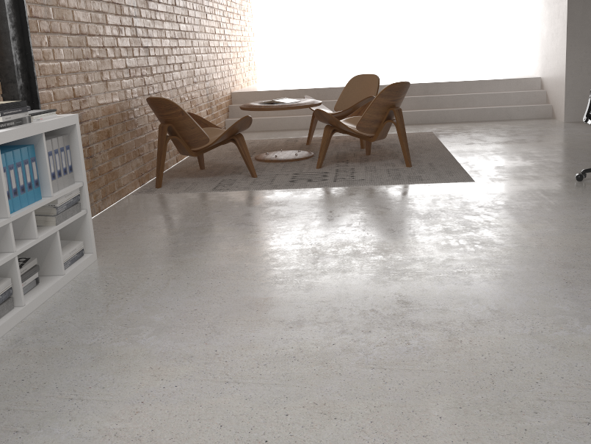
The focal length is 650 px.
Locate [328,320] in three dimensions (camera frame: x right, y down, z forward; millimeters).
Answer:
(134, 396, 2629)

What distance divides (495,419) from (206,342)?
1115mm

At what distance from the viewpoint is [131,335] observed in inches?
103

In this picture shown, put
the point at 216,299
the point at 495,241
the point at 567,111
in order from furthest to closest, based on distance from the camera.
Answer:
the point at 567,111
the point at 495,241
the point at 216,299

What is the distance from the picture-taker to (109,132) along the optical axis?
489 centimetres

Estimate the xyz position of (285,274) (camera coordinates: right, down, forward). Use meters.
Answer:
(-0.05, 0.26, 3.20)

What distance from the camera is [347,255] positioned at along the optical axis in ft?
11.2

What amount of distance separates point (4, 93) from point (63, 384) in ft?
6.14

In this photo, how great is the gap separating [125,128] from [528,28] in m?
6.78

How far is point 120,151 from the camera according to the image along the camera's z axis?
510 cm

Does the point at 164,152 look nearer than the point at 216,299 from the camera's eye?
No

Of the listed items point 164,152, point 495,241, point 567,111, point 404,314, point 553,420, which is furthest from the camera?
point 567,111

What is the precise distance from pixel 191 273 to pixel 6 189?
0.96 m

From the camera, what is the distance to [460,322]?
2527mm

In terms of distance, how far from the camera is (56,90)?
4088 millimetres

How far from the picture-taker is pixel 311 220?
4.14 m

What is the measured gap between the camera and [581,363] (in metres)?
2.15

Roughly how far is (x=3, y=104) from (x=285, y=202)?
2224mm

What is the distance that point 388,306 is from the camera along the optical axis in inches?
108

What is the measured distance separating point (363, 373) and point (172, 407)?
62cm

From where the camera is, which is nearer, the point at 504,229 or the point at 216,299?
the point at 216,299

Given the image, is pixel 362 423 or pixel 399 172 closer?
pixel 362 423

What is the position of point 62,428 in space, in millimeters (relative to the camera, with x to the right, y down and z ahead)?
(-696, 615, 2004)
